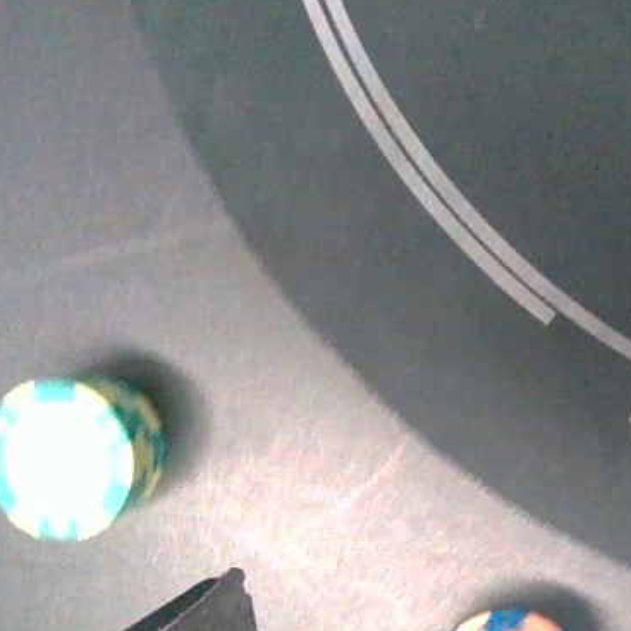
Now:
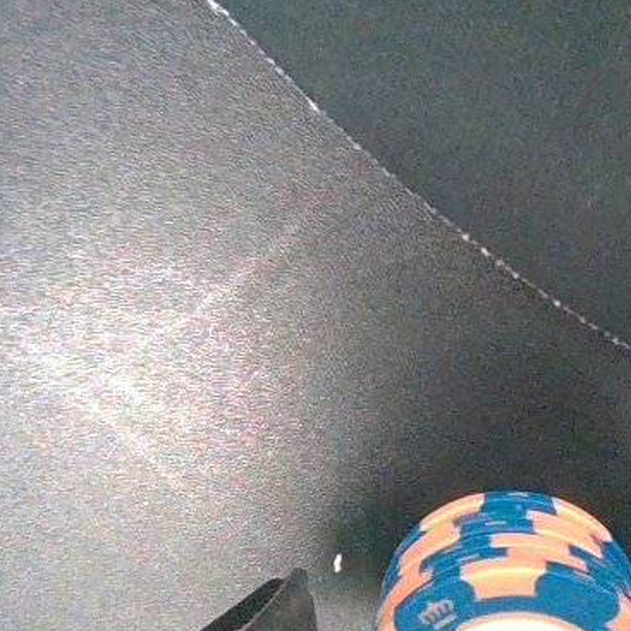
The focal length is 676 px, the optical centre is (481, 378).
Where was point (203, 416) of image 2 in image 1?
[332, 567]
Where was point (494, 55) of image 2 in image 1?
[478, 395]
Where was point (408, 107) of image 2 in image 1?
[439, 418]
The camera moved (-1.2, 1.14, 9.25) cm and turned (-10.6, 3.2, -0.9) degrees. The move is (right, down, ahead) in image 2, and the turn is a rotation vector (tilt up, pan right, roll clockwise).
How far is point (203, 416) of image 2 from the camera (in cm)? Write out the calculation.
Match in image 1: (332, 567)
Lens distortion: small
With the camera's turn undone = (332, 567) rotated by (10.6, -3.2, 0.9) degrees = (296, 436)
Shift in x = 296 - 203 = 93 px
Pixels from centre = 296 - 481 = -185 px
Depth = (focal length × move right - pixels from centre × move ahead) / shift = (676 × (-1.2) - (-185) × 9.25) / 93 = (-811.2 - (-1711.25)) / 93 = 900.05 / 93 = 9.7 cm
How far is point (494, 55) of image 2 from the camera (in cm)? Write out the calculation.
Match in image 1: (478, 395)
Lens distortion: small
With the camera's turn undone = (478, 395) rotated by (10.6, -3.2, 0.9) degrees = (441, 269)
Shift in y = 269 - 55 = 214 px
Pixels from centre = 269 - 378 = -109 px
Depth = (focal length × move down - pixels from centre × move ahead) / shift = (676 × 1.14 - (-109) × 9.25) / 214 = (770.64 - (-1008.25)) / 214 = 1778.89 / 214 = 8.3 cm
